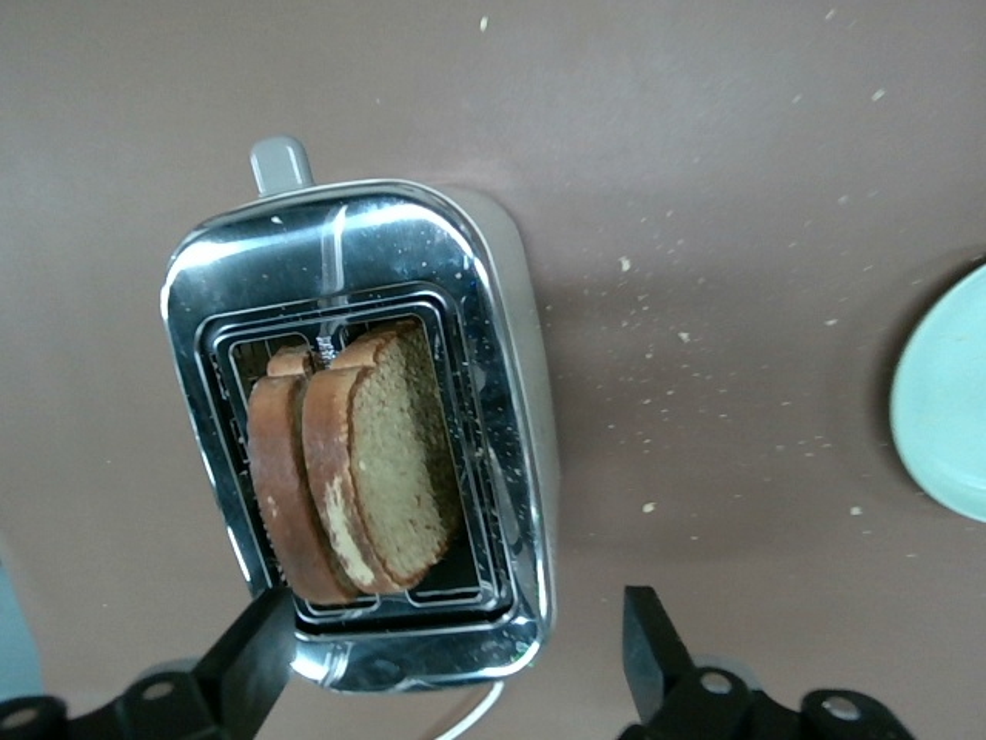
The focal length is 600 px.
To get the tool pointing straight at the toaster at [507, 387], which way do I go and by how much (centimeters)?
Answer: right by 1.4 and up by 4.9
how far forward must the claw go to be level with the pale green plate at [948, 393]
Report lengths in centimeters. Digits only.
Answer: 24.5
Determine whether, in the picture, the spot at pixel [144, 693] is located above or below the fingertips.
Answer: below
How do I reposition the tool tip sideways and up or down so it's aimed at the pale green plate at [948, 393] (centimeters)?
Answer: right by 31.8 and up by 2.9
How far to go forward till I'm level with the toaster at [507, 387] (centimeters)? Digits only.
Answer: 9.5
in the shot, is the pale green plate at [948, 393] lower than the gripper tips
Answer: no
